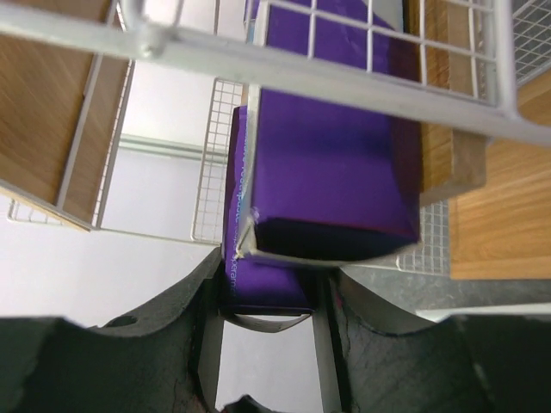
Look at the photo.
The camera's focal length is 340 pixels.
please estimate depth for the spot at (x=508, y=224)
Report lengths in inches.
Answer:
roughly 12.9 inches
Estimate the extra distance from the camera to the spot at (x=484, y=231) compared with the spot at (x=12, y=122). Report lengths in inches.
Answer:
roughly 7.3 inches
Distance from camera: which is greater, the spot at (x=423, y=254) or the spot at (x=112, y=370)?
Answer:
the spot at (x=423, y=254)
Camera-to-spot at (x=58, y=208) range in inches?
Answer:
roughly 8.9 inches
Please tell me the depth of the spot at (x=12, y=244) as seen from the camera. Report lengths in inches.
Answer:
roughly 28.5 inches
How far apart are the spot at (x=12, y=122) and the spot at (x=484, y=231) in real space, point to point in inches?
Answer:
roughly 16.0 inches
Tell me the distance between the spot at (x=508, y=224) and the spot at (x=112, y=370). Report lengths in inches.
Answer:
roughly 14.9 inches
